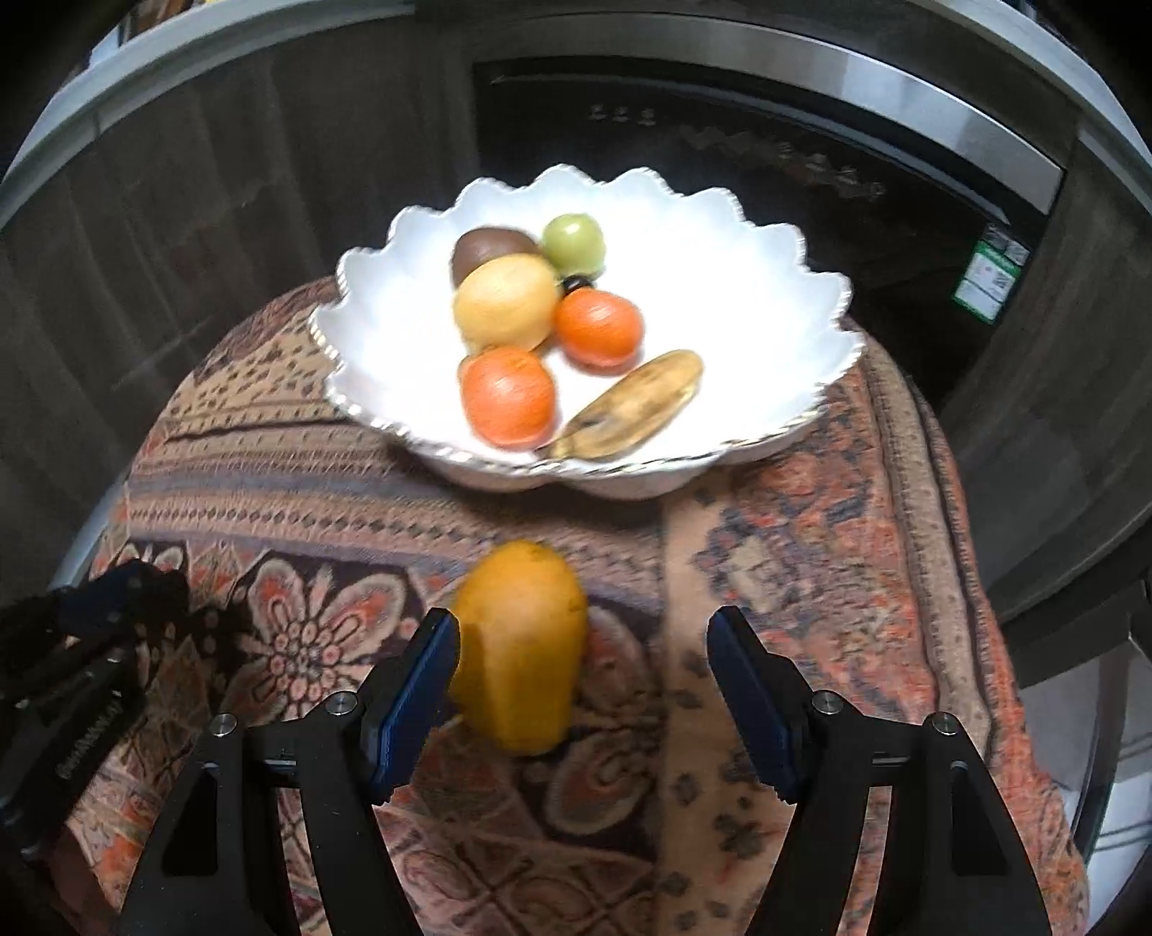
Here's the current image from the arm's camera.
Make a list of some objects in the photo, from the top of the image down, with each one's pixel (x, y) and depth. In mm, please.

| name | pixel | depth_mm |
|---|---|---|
| green apple | [573, 243] | 263 |
| brown kiwi | [477, 247] | 233 |
| white scalloped bowl | [713, 282] | 264 |
| yellow lemon | [508, 299] | 204 |
| orange fruit | [595, 327] | 211 |
| orange fruit | [508, 397] | 183 |
| ripe banana | [642, 402] | 188 |
| patterned tablecloth | [309, 549] | 186 |
| yellow mango | [521, 613] | 140 |

